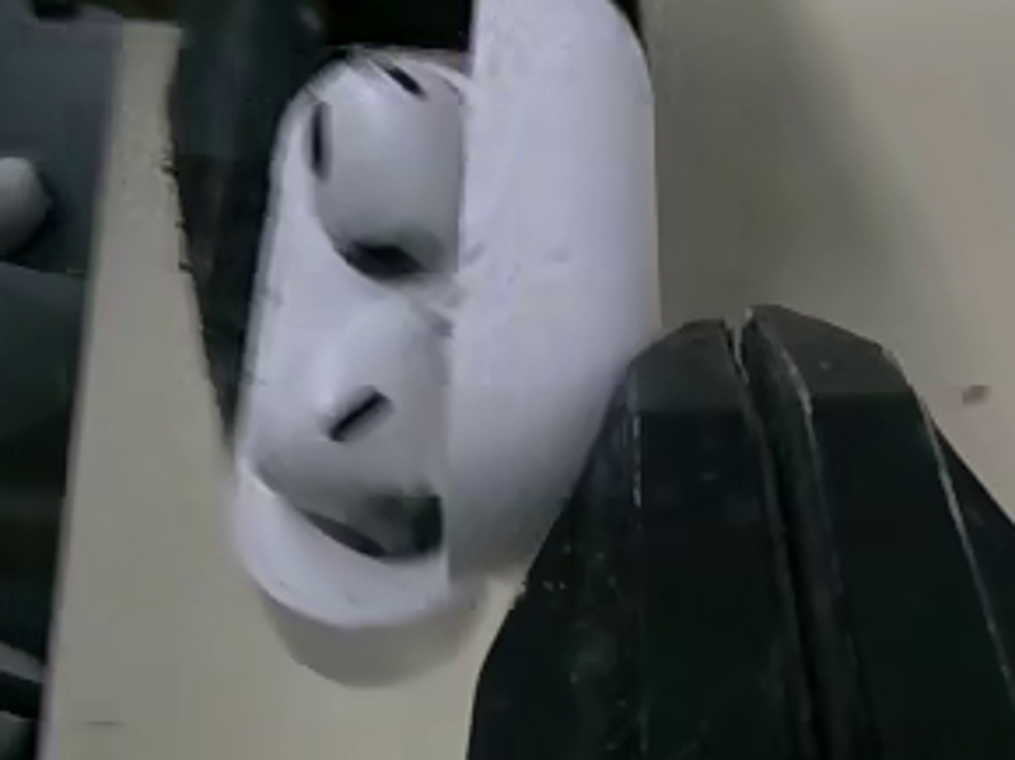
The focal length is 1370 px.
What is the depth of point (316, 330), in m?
0.089
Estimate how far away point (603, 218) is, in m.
0.094
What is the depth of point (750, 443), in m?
0.074
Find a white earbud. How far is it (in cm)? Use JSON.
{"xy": [390, 110], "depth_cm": 9.7}
